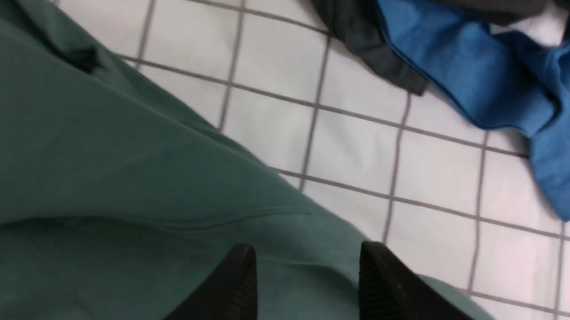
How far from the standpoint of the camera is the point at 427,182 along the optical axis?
8.45 inches

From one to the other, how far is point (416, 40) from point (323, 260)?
0.127 meters

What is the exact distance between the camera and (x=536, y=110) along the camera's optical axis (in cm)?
20.5

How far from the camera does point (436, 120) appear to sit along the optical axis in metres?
0.221

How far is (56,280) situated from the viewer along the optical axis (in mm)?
184

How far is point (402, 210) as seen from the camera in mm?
211

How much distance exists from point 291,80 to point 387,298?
151 millimetres

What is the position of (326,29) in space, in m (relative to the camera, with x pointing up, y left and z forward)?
(0.076, -0.018, 0.224)

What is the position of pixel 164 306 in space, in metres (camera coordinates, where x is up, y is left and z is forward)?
(-0.064, 0.059, 0.186)

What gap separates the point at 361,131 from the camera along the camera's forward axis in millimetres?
216

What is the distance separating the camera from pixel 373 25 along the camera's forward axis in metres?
0.218

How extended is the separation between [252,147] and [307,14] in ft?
0.269

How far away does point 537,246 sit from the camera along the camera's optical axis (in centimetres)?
21.7

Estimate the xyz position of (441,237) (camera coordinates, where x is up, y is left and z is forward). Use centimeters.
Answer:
(-3.7, -7.7, 21.2)

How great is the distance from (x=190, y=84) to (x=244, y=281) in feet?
0.464

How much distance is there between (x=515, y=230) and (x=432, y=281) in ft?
0.182

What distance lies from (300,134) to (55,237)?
12.7 centimetres

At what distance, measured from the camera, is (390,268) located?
0.313 ft
